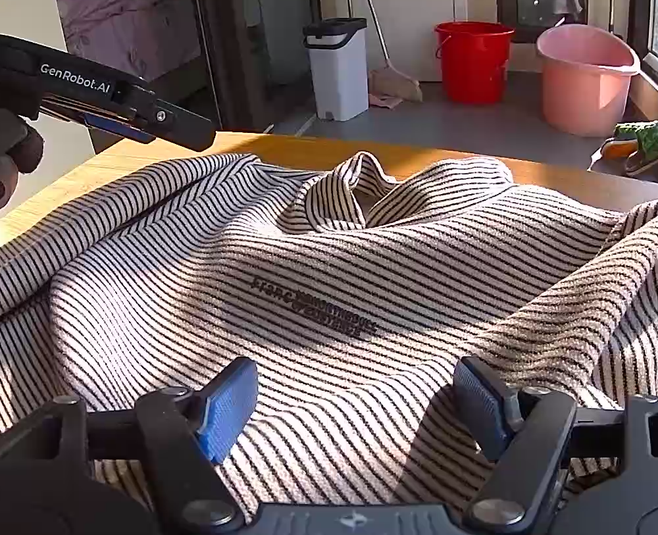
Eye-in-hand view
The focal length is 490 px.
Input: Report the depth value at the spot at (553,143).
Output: 1.57 meters
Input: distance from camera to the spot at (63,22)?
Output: 1.37 meters
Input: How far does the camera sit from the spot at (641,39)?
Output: 1.71 meters
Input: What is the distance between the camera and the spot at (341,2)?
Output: 1.97 meters
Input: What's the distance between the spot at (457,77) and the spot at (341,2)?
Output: 0.64 meters
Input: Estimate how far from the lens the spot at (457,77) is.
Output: 1.89 meters
